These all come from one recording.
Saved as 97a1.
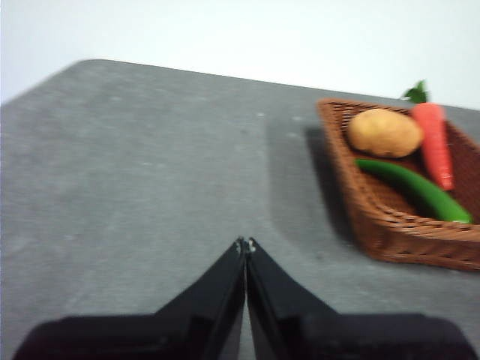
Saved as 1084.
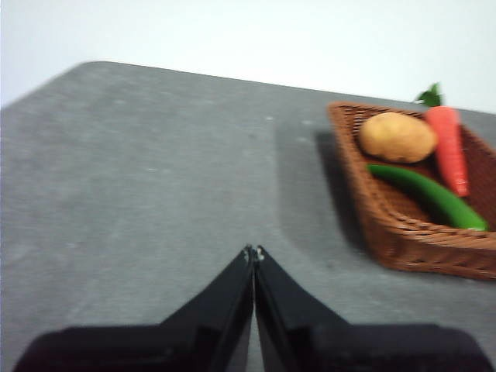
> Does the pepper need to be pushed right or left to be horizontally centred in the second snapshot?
Left.
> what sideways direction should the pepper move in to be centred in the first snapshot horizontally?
Left.
